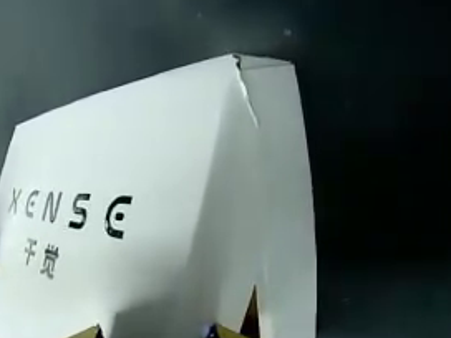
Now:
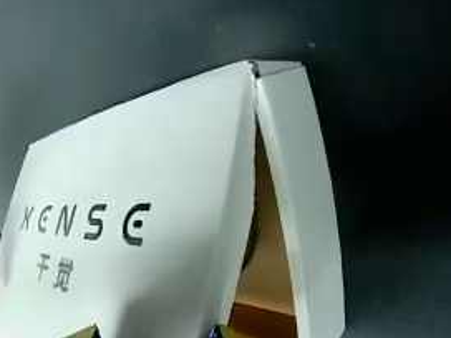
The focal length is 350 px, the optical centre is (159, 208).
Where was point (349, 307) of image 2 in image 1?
[321, 314]
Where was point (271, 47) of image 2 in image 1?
[258, 44]
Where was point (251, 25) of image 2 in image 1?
[239, 22]
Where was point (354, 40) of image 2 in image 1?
[339, 40]
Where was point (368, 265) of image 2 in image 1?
[345, 271]
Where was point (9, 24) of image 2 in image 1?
[8, 11]
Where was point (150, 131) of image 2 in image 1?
[129, 120]
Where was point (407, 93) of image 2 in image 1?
[391, 95]
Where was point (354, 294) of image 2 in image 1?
[329, 299]
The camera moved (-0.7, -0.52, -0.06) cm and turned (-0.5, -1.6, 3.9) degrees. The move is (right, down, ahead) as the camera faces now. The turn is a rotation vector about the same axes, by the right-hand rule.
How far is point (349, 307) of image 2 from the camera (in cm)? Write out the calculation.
In image 1: (321, 314)
Lens distortion: too large to triangulate
Estimated depth ≈ 15.7 cm
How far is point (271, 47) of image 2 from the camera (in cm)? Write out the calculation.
In image 1: (258, 44)
Lens distortion: too large to triangulate
Estimated depth ≈ 13.0 cm
